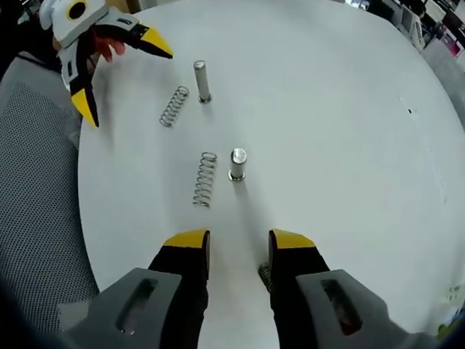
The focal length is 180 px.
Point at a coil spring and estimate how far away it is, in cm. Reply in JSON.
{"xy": [207, 161], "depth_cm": 18.5}
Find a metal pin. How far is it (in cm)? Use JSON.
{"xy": [204, 97], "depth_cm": 20.2}
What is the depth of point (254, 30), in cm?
27.7
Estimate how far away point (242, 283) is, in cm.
14.0
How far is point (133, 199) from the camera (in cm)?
16.8
